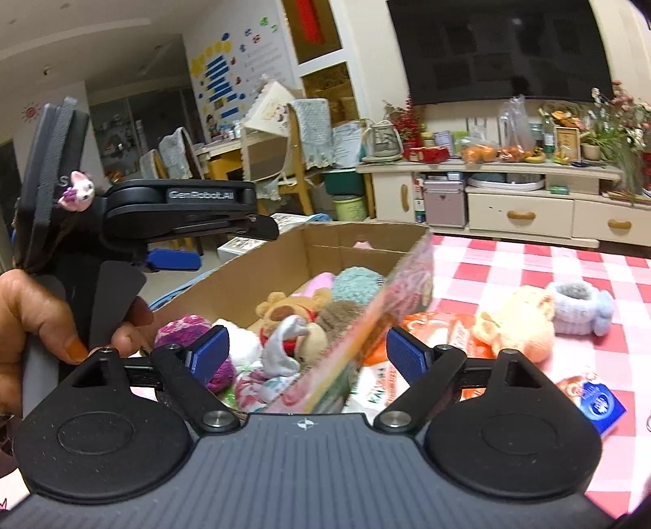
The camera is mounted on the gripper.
<question>Give me the depth of the surface at (349, 163).</question>
<answer>1.790 m</answer>
<question>Need the farther of the patterned cloth located at (261, 382) and the surface at (408, 16) from the camera.</question>
<answer>the surface at (408, 16)</answer>
<question>More than 0.1 m between the camera and the cream plush located at (521, 323)? Reply YES or NO.</question>
<answer>YES</answer>
<question>depth of the purple yarn ball located at (185, 327)</question>
<answer>0.281 m</answer>
<question>Could you tell me how far apart the blurred colourful sheet located at (366, 321) and the surface at (376, 167) really are?</question>
<answer>1.425 m</answer>
<question>What's the camera depth reading for the surface at (271, 165)?</question>
<answer>1.767 m</answer>
<question>So which is further, the blurred colourful sheet located at (366, 321) or the surface at (376, 167)?</question>
<answer>the surface at (376, 167)</answer>
